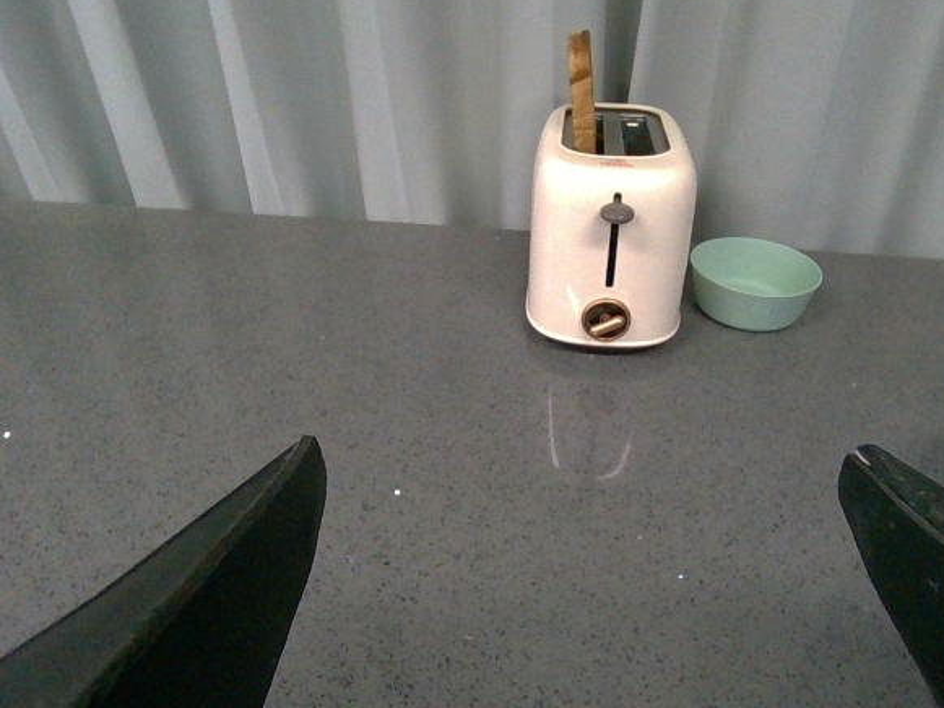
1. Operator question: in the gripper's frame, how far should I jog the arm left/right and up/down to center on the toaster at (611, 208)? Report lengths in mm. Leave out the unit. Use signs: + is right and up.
+58, -90
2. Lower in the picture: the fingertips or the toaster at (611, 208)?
the fingertips
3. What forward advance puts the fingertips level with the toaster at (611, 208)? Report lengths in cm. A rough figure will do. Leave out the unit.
37
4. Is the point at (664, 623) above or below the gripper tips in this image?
below
